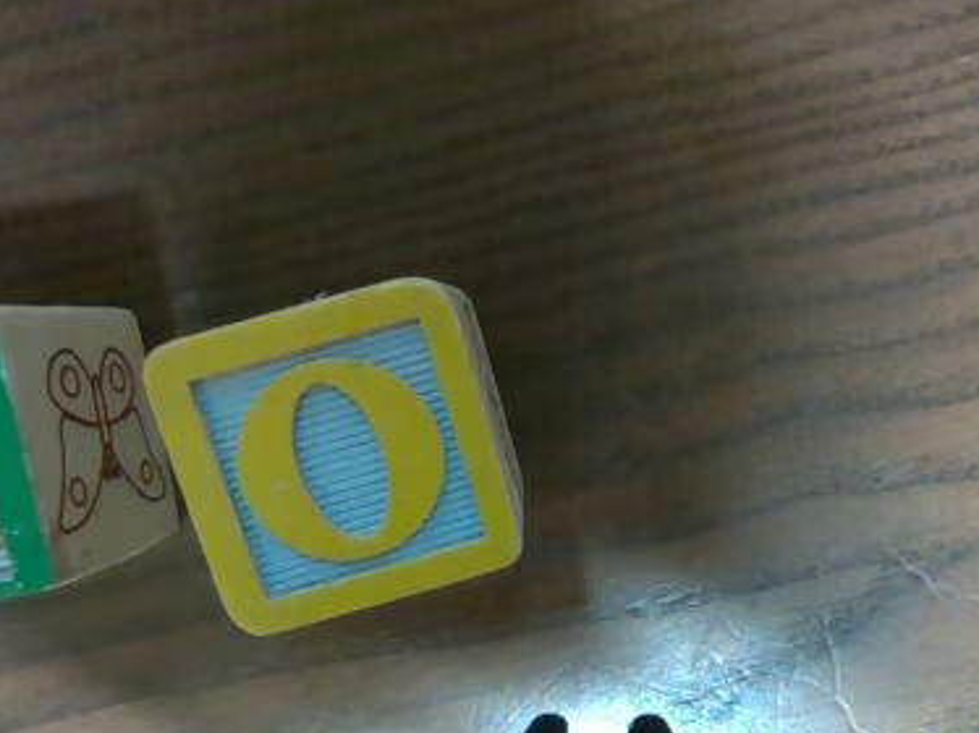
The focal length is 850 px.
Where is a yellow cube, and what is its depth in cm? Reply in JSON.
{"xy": [325, 401], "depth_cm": 8.1}
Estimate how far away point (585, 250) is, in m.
0.11
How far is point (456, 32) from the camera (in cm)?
10.4
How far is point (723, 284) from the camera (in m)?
0.11
